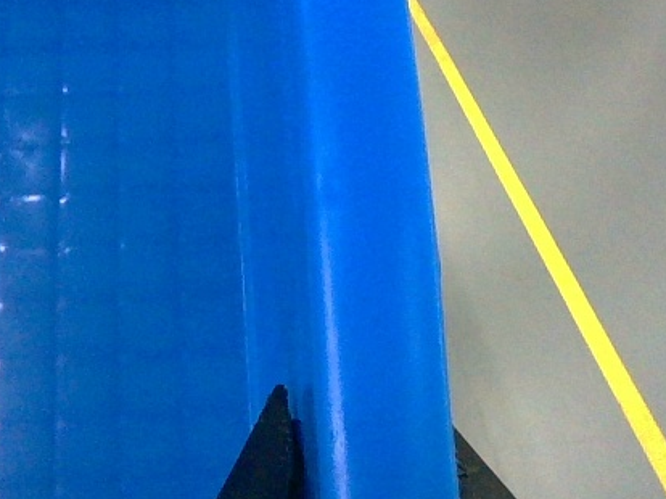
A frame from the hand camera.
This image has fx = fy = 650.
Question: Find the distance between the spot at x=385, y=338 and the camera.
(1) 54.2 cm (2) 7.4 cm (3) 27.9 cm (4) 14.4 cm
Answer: 2

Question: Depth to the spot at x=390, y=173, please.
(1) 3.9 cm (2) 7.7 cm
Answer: 2

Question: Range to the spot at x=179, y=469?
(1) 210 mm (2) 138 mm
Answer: 1

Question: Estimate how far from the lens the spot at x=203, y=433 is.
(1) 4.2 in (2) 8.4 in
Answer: 2

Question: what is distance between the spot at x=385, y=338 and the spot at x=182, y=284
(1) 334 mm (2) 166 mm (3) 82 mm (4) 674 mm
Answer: 2

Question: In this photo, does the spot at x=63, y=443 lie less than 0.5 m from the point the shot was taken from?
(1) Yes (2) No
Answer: 1

